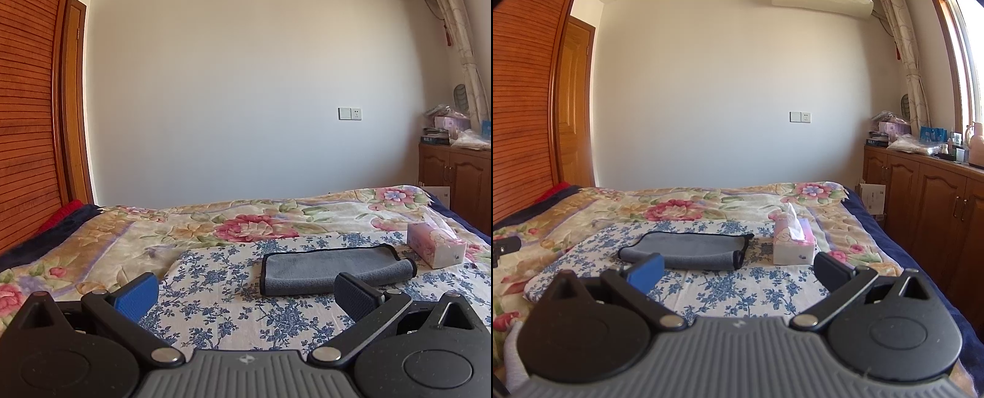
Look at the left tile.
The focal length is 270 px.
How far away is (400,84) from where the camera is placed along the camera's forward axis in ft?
5.407

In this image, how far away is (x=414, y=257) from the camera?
0.516 metres

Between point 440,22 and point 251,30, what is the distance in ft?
5.298

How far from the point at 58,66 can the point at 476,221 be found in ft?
7.081

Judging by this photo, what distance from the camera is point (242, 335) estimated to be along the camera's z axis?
346mm

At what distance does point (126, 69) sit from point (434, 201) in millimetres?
2033

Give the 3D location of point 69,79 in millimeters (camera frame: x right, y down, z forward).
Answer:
(-1240, -870, 1503)

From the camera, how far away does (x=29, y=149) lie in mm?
677

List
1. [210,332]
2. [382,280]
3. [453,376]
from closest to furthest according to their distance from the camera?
1. [453,376]
2. [210,332]
3. [382,280]

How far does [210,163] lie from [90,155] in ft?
3.085

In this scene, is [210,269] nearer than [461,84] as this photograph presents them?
Yes

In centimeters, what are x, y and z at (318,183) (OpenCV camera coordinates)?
(50.3, -11.1, 183.4)

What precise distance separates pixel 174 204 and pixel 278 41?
135.1 cm

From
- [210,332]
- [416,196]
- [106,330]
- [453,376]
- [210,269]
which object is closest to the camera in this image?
[453,376]

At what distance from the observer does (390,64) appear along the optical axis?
1618 mm

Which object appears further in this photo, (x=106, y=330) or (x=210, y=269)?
(x=210, y=269)

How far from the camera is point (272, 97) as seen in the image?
1.721 metres

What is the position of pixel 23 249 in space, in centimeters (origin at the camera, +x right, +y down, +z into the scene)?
(-60.9, 12.9, 55.2)

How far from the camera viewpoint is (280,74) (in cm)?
168.4

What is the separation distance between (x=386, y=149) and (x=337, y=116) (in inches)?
17.10

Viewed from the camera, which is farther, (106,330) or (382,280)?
(382,280)

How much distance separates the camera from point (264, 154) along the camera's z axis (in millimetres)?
1805

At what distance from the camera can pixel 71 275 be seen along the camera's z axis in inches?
21.10
